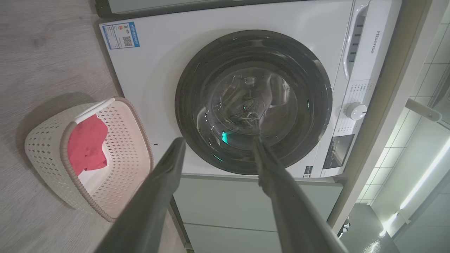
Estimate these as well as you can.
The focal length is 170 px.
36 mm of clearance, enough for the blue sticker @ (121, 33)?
no

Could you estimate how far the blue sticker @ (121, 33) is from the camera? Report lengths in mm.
~508 mm

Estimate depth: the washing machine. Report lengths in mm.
~535 mm

